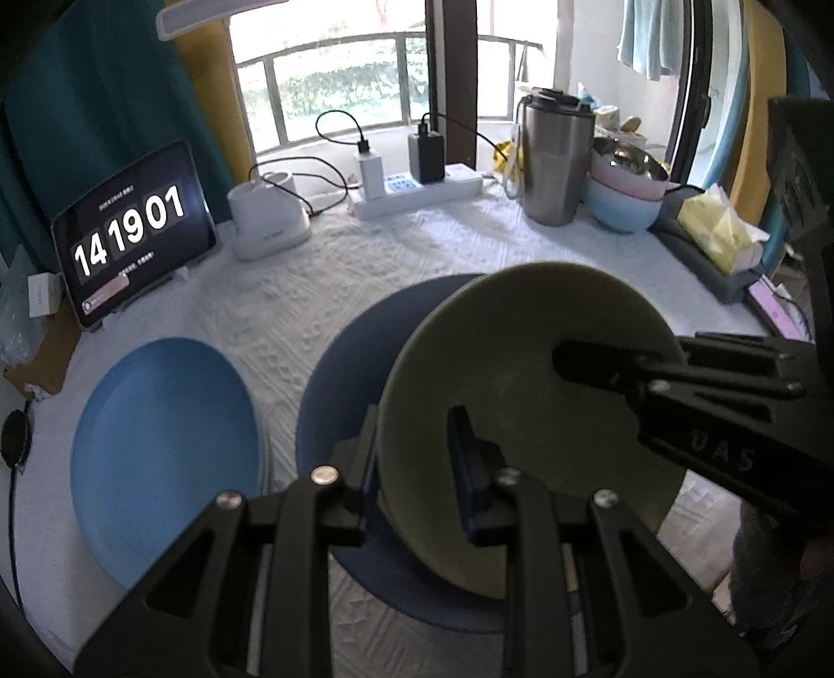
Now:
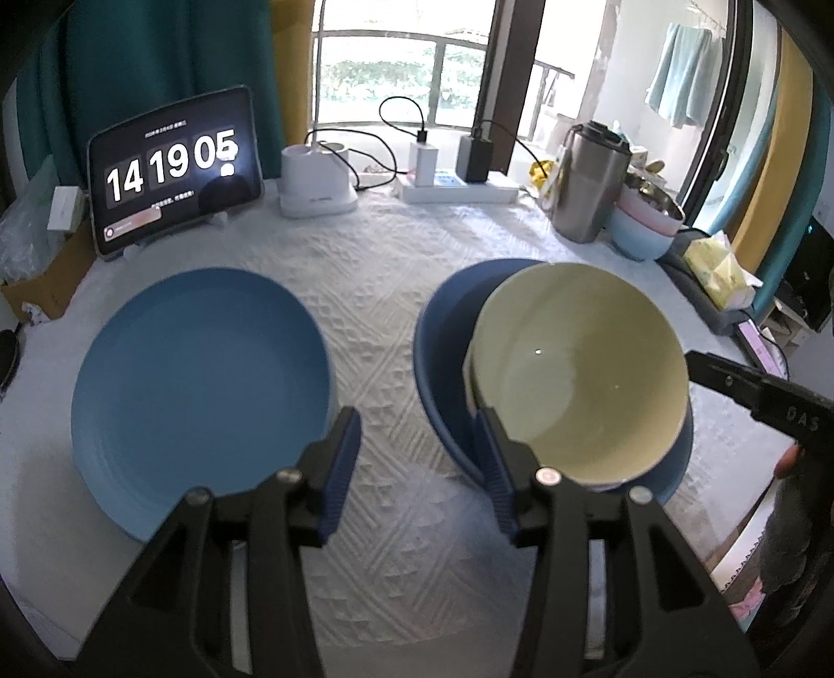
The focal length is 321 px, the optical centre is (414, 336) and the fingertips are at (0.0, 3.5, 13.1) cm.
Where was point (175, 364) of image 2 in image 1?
[147, 434]
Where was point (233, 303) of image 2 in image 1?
[185, 370]
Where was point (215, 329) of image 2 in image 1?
[175, 397]
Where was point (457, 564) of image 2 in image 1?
[406, 616]
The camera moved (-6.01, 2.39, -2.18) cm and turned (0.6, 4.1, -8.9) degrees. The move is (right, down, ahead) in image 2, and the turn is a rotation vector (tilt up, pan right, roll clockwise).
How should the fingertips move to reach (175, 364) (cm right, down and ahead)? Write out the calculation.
In image 1: (147, 434)
Lens distortion: too large to triangulate
Depth by eye ~ 18.4 cm
Right of the camera ~ -17.3 cm
Down from the camera ~ 2.0 cm
From the fingertips = (right, down, depth) - fingertips = (-17.3, 2.0, 18.4) - (0.0, 3.5, 13.1) = (-17.3, -1.5, 5.3) cm
Between the fingers? no
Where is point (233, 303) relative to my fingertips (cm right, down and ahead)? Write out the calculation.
In image 1: (185, 370)
Lens distortion: too large to triangulate
Depth by eye ~ 21.0 cm
Right of the camera ~ -13.4 cm
Down from the camera ~ -2.5 cm
From the fingertips = (right, down, depth) - fingertips = (-13.4, -2.5, 21.0) - (0.0, 3.5, 13.1) = (-13.4, -6.0, 7.9) cm
Between the fingers? no
